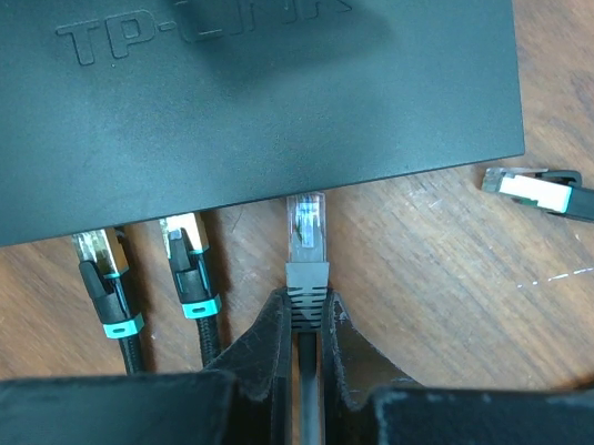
Query: Quick one: depth of the box at column 237, row 95?
Result: 0.116 meters
Query: Quick one: depth of the loose teal-banded plug at column 530, row 189?
Result: 0.129 meters
Query: Quick one: depth of the spot at pixel column 116, row 443?
Result: 0.030 meters
Query: Quick one: depth of the spot at pixel column 344, row 152?
Result: 0.116 meters
Query: Quick one: depth of the spot at pixel column 10, row 295?
Result: 0.158 meters
Query: Quick one: depth of the spot at pixel column 221, row 74?
Result: 0.116 meters
